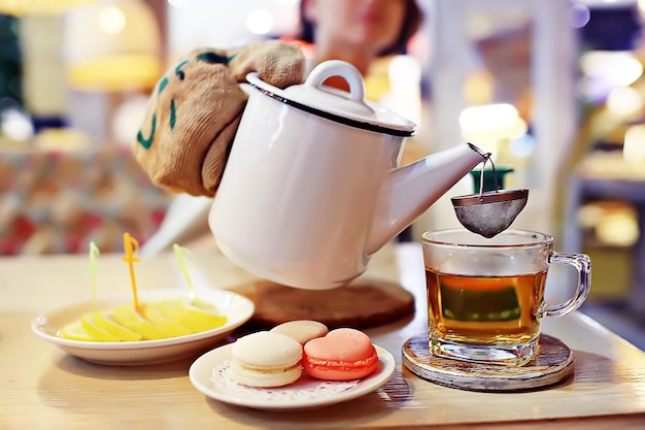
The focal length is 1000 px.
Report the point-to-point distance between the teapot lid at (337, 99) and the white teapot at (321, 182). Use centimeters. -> 6.1cm.
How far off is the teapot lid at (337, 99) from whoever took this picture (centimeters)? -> 68.8cm.
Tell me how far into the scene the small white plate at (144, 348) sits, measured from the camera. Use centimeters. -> 62.3cm.
